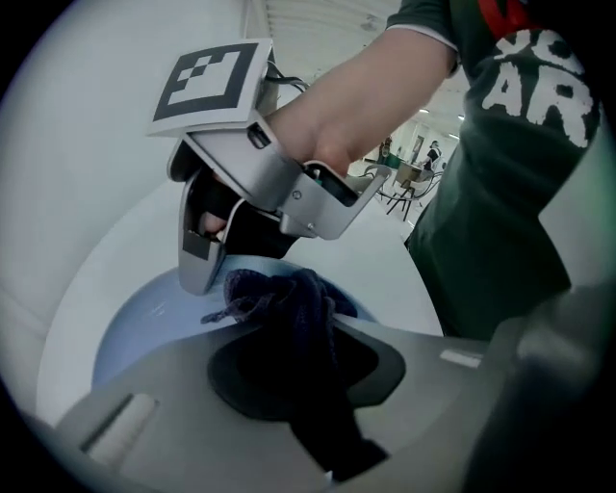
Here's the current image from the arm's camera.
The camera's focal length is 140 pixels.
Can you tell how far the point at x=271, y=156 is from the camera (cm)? 7.2cm.
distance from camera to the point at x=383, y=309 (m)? 0.168m.
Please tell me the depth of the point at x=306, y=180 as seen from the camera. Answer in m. 0.091m.
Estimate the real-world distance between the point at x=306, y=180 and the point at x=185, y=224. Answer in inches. 3.9in.
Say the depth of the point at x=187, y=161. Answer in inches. 2.8in.
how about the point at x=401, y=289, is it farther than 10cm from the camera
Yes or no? Yes.
